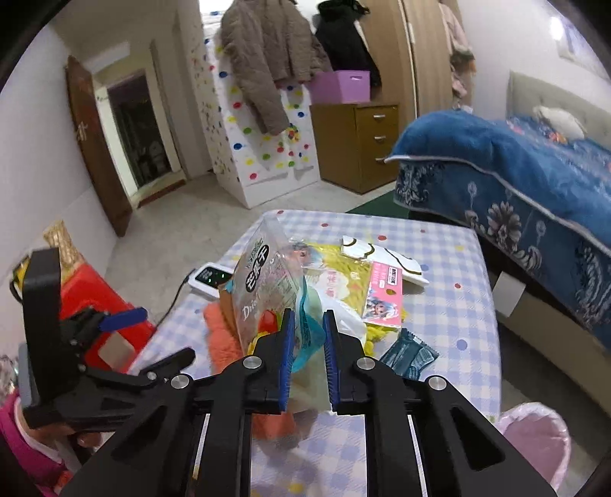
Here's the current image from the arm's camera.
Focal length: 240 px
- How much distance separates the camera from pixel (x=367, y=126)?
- 1211 millimetres.
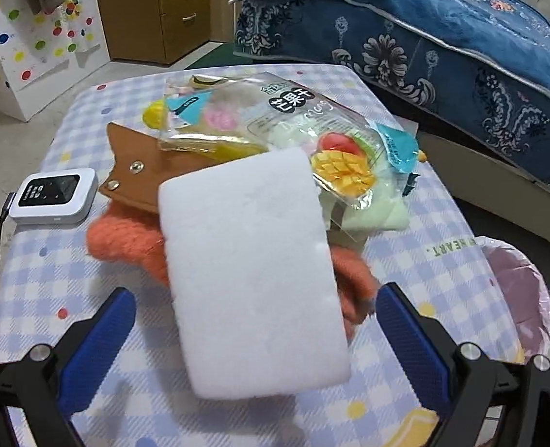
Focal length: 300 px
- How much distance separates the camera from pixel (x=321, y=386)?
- 109 millimetres.
